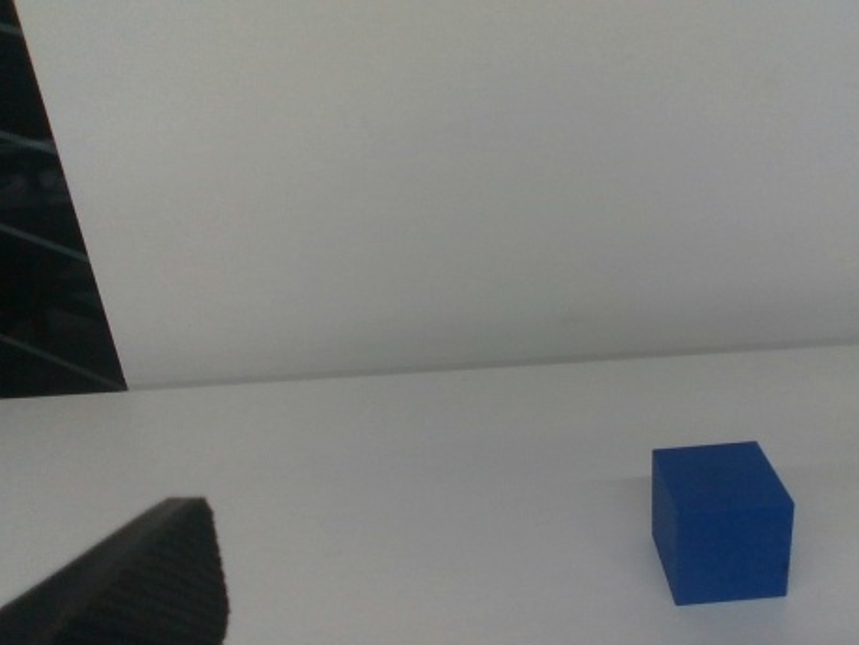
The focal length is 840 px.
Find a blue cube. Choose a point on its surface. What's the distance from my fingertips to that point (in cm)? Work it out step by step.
Where the fingertips would meet: pixel (553, 544), depth ~ 11.9 cm
Blue cube: pixel (723, 520), depth ~ 35.5 cm
Forward = object depth - fingertip depth = 35.5 - 11.9 = 23.6 cm
Right of the fingertips ~ 7.9 cm
Down from the fingertips ~ 4.7 cm
Total distance = sqrt(forward**2 + right**2 + down**2) = sqrt(23.6**2 + 7.9**2 + 4.7**2) = 25.3 cm
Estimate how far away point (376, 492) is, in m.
0.467
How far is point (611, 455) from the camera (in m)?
0.487
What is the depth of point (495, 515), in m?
0.443
